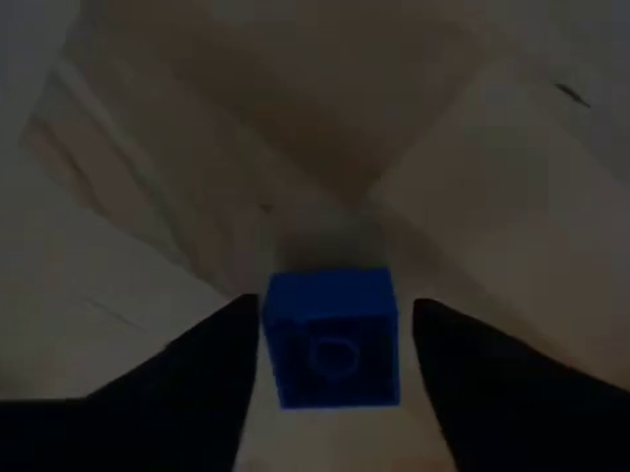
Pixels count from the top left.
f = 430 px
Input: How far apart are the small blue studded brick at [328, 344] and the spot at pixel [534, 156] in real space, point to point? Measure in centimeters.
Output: ~6.7 centimeters
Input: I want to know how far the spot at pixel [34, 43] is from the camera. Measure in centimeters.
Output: ~9.6 centimeters
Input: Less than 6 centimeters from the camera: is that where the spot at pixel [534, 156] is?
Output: no
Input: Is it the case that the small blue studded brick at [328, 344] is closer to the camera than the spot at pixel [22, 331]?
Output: yes
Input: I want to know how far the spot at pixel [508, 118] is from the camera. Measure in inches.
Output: ~3.9 inches
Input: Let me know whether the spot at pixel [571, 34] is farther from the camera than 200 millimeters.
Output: no
